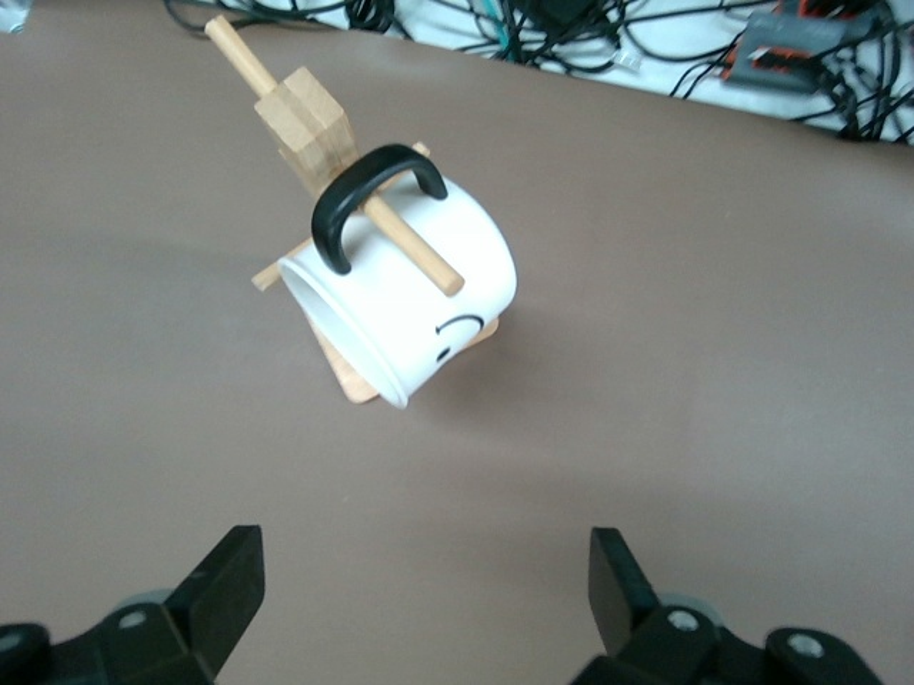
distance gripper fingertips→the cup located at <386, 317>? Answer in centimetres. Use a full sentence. Right now, the cup located at <386, 317> is 11.2 cm from the gripper tips.
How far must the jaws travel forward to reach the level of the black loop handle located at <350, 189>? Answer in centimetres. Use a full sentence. The axial distance from the jaws to the black loop handle located at <350, 189> is 6.3 cm.
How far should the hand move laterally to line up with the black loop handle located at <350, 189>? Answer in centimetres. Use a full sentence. The left/right gap between the gripper fingers and the black loop handle located at <350, 189> measures 3.3 cm to the left.
